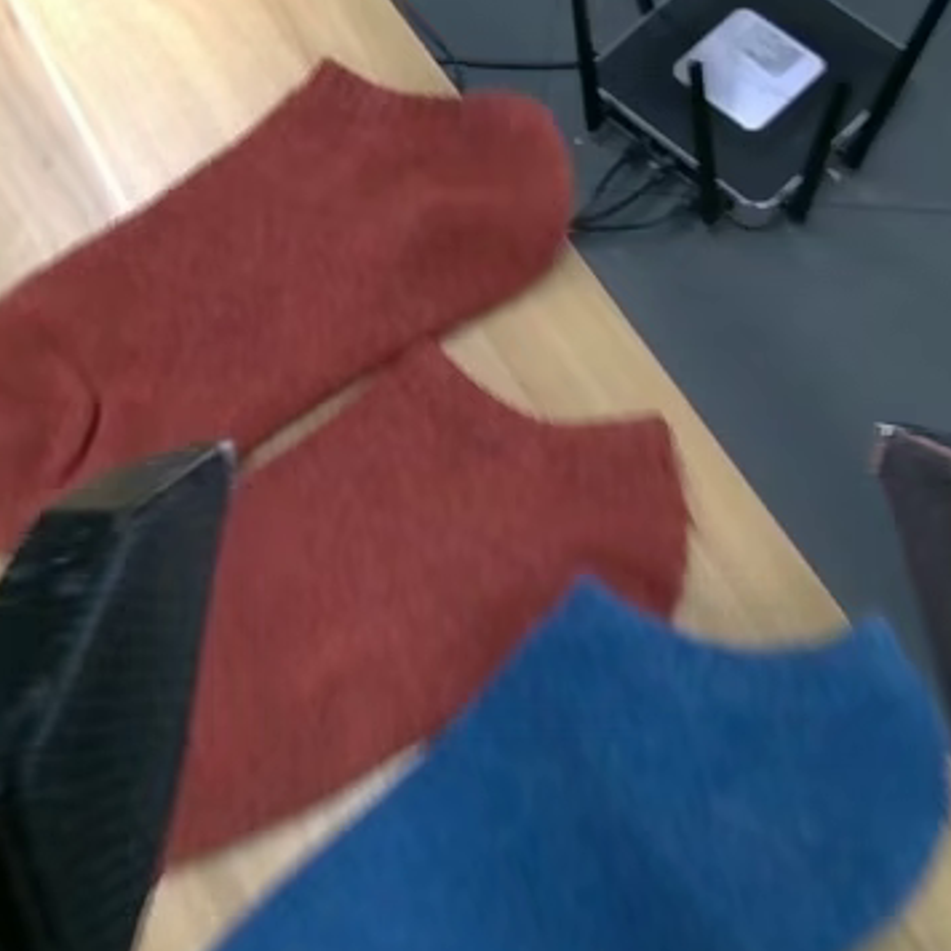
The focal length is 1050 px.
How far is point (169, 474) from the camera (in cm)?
9.2
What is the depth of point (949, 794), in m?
0.213
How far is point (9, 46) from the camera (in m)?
0.336
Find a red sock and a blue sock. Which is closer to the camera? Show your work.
Red sock: at (404, 546), depth ≈ 24.4 cm
Blue sock: at (666, 816), depth ≈ 21.4 cm
Compare the depths: 21.4 < 24.4
Answer: blue sock
